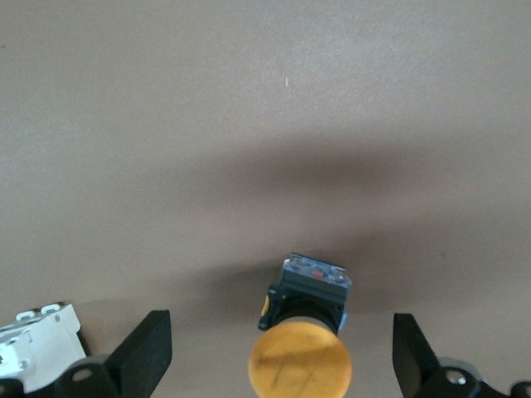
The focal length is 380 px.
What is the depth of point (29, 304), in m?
0.229
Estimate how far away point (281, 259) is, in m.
0.214
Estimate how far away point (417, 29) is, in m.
0.187
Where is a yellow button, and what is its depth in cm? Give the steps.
Location: (300, 364)
Endpoints: (251, 356), (349, 381)
Apparent size = √((349 - 251)² + (381 - 356)²) = 101 px
Actual size ≈ 3.8 cm
Depth = focal length · actual size / apparent size = 380 · 3.8 / 101 = 14.3 cm
